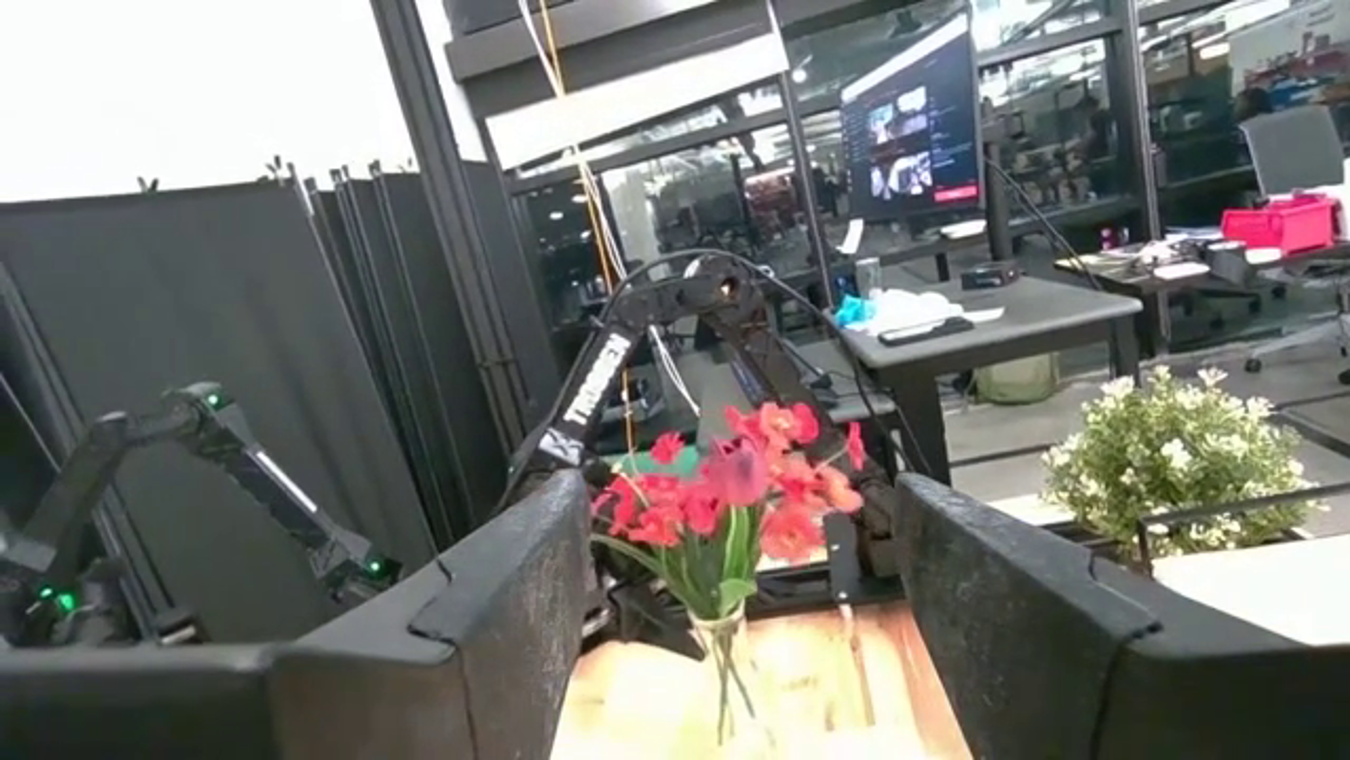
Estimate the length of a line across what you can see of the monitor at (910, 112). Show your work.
Actual size ≈ 29.9 cm
Edge pixels: (904, 51), (920, 214)
Size in pixels = √((920 - 904)² + (214 - 51)²) = 164 px
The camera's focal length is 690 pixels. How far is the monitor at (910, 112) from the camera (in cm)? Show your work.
Depth = focal length × actual size / size in pixels = 690 × 29.9 / 164 = 125.8 cm
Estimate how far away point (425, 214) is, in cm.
278.1
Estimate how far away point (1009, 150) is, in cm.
346.3
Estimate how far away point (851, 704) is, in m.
0.601
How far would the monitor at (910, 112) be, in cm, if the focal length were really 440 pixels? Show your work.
Depth = focal length × actual size / size in pixels = 440 × 29.9 / 164 = 80.2 cm
